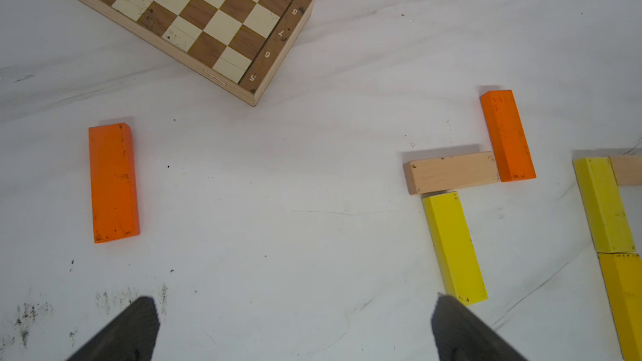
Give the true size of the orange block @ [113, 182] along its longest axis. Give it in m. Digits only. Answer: 0.088
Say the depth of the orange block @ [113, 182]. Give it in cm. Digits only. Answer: 23.3
